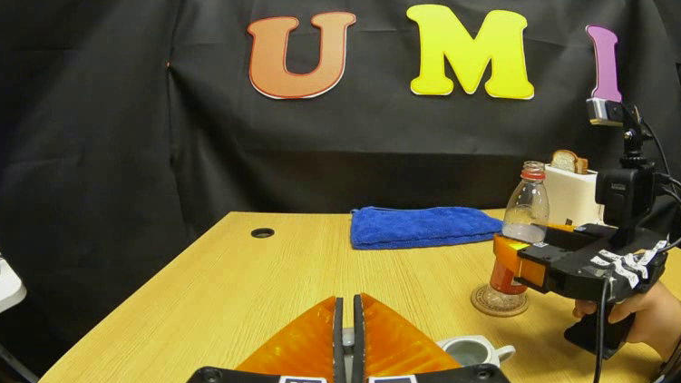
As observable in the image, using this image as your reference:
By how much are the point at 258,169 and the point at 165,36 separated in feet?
1.896

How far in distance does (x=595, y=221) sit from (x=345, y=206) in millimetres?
624

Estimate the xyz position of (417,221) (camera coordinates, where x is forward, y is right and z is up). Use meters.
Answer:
(0.604, 0.165, -0.075)

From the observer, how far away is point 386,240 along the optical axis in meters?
0.544

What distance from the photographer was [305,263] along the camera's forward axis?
1.614ft

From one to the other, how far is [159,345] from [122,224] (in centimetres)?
54.9

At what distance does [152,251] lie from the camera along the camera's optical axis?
2.333ft

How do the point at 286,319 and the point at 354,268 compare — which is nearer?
the point at 286,319

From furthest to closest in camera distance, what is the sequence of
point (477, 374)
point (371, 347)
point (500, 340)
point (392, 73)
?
1. point (392, 73)
2. point (500, 340)
3. point (371, 347)
4. point (477, 374)

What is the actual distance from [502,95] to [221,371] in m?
0.790

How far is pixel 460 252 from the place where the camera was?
0.510m

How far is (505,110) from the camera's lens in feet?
2.062

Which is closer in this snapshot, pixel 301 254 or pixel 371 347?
pixel 371 347

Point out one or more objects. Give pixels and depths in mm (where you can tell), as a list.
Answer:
- water bottle (525, 211)
- teapot (473, 349)
- tabletop (209, 292): 376 mm
- white toaster (575, 192): 479 mm
- round coaster (499, 300): 315 mm
- folded blue towel (422, 225): 580 mm

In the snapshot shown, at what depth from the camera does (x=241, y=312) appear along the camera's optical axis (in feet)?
1.114

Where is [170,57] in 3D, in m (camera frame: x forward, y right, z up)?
(0.694, -0.531, 0.460)

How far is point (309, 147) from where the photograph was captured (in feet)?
2.349

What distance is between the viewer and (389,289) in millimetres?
407
